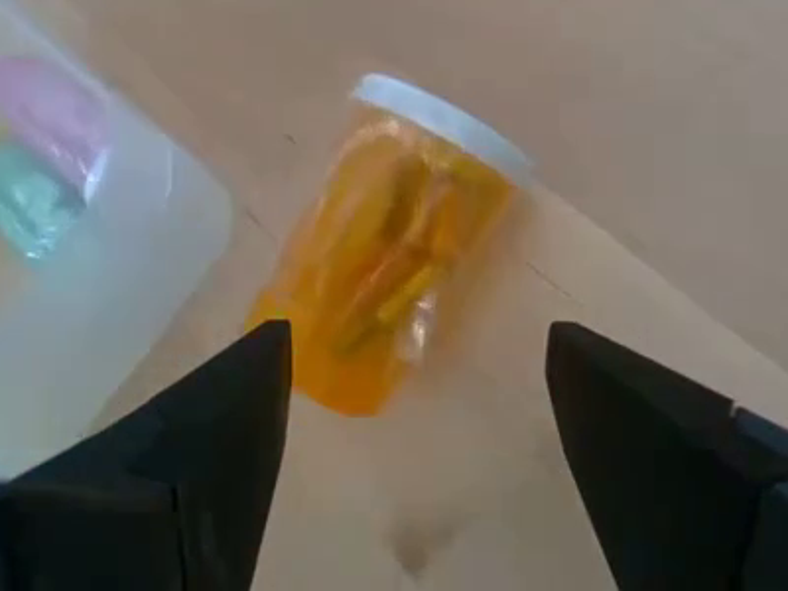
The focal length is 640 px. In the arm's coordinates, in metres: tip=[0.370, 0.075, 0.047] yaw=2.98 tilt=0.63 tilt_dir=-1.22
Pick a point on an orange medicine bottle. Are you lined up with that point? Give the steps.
Orange medicine bottle: at (391, 257)
Spot straight below the gripper: (488, 350)
Offset right in the image ≈ -0.013 m
Offset up in the image ≈ 0.018 m
Image right, in the arm's axes = (cos(yaw), sin(yaw)) = (cos(2.98), sin(2.98)) = (-0.987, 0.161)
Image up, in the arm's axes = (-sin(yaw), cos(yaw)) = (-0.161, -0.987)
Move = offset right × image right + offset up × image up = -0.013 × (-0.987, 0.161) + 0.018 × (-0.161, -0.987) = (0.010, -0.020) m
Target = tip + move = (0.370, 0.075) + (0.010, -0.020) = (0.380, 0.055) m
Distance to move = √(0.010² + (-0.020)²) = 0.022 m
Lined up (within 0.02 m)? 0.022 ≥ 0.02, so no
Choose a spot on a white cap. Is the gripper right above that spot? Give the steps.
White cap: at (440, 125)
Spot straight below the gripper: (488, 350)
Offset right in the image ≈ -0.002 m
Offset up in the image ≈ 0.046 m
Image right, in the arm's axes = (cos(yaw), sin(yaw)) = (cos(2.98), sin(2.98)) = (-0.987, 0.161)
Image up, in the arm's axes = (-sin(yaw), cos(yaw)) = (-0.161, -0.987)
Move = offset right × image right + offset up × image up = -0.002 × (-0.987, 0.161) + 0.046 × (-0.161, -0.987) = (-0.005, -0.046) m
Target = tip + move = (0.370, 0.075) + (-0.005, -0.046) = (0.365, 0.029) m
Distance to move = √((-0.005)² + (-0.046)²) = 0.046 m
Lined up (within 0.02 m)? 0.046 ≥ 0.02, so no
